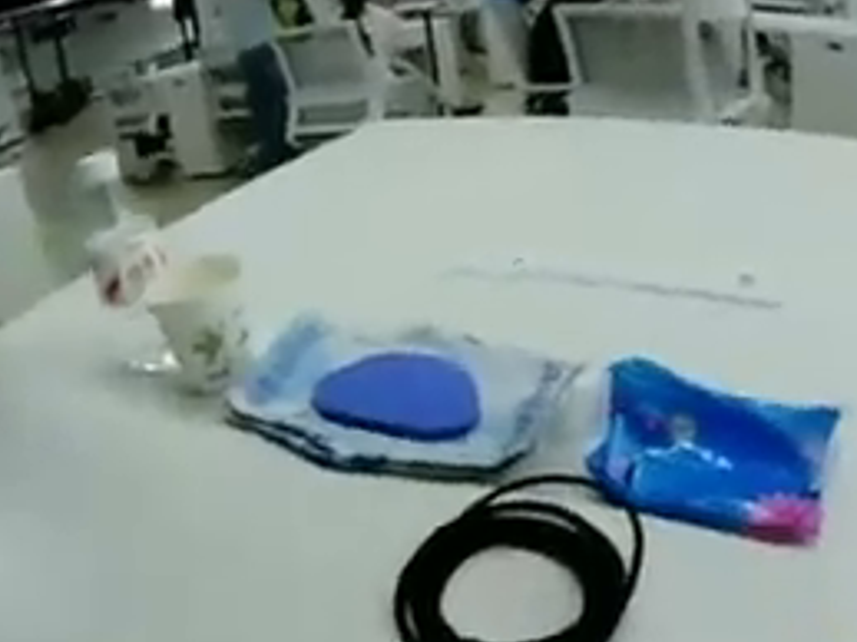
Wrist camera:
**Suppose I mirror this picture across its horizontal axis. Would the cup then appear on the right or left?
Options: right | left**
left

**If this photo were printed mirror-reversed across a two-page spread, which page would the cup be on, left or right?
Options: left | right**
right

